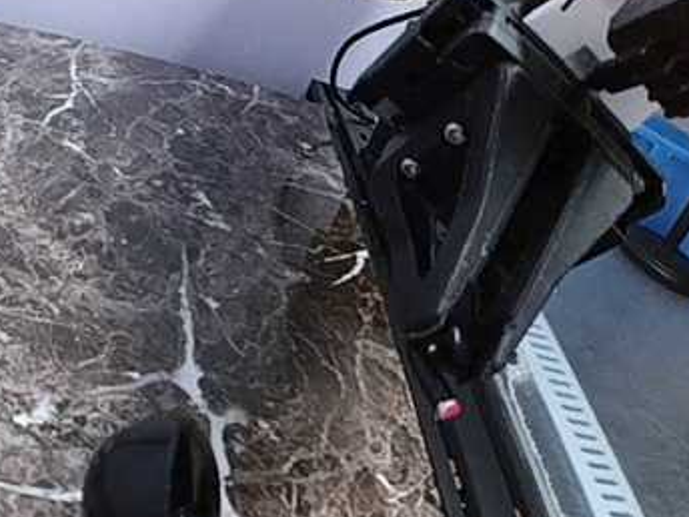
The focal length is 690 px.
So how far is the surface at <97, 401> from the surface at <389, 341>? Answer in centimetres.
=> 16.7cm
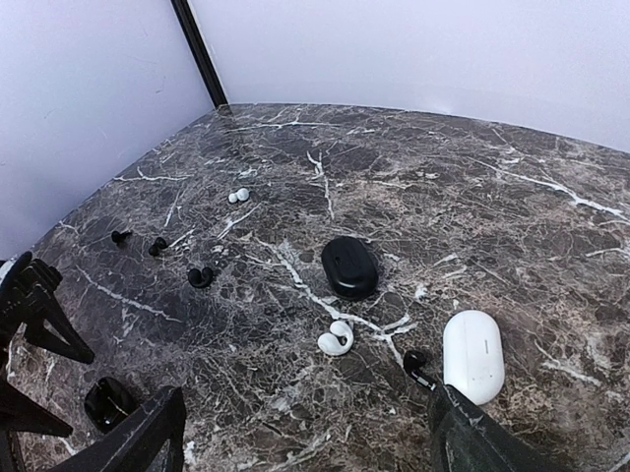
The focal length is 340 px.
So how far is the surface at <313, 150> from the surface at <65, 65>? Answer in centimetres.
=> 60.9cm
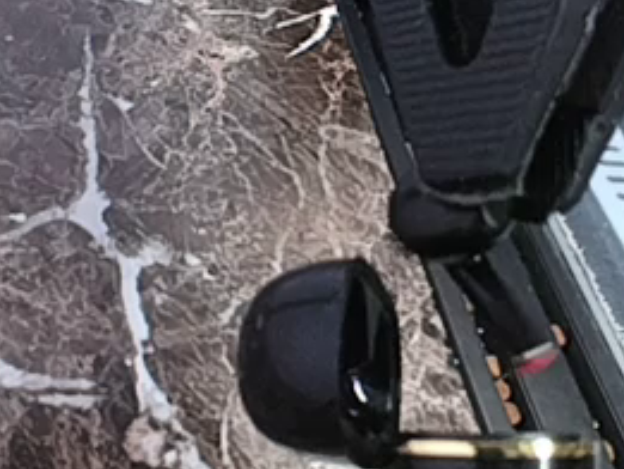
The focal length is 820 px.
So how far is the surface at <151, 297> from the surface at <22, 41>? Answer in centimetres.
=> 13.6cm
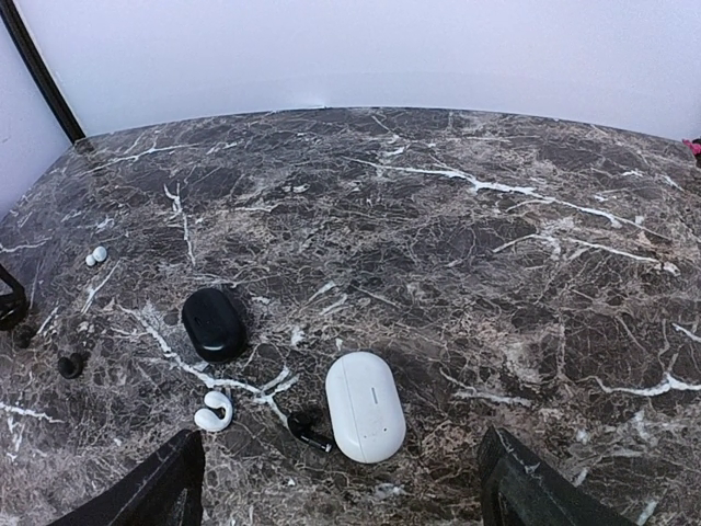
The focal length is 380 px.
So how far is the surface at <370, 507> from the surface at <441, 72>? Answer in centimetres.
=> 45.2cm
